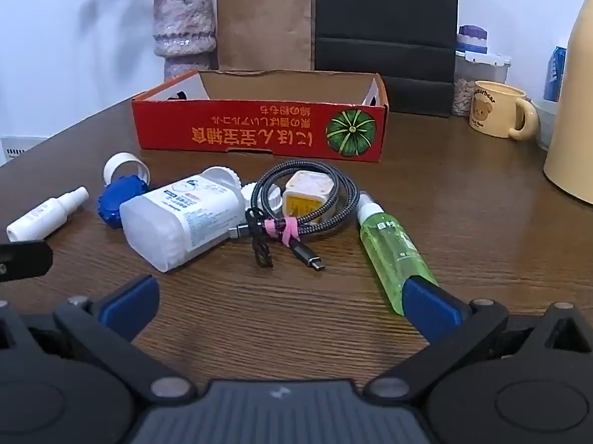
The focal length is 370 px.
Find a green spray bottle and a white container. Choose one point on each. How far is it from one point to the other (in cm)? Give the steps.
Green spray bottle: at (391, 249), depth: about 24.4 cm
White container: at (173, 222), depth: about 25.5 cm
Offset in the image plane: about 15.1 cm
Depth offset = 25.5 - 24.4 = 1.1 cm
Straight-line distance = sqrt(offset in the image plane^2 + depth offset^2) = sqrt(15.1^2 + 1.1^2) = 15.1 cm
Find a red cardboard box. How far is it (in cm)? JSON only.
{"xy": [315, 114], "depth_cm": 42.6}
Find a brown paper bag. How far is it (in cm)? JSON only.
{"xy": [262, 7], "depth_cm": 67.6}
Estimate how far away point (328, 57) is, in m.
0.641
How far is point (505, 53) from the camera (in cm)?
64.2
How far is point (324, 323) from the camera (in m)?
0.223
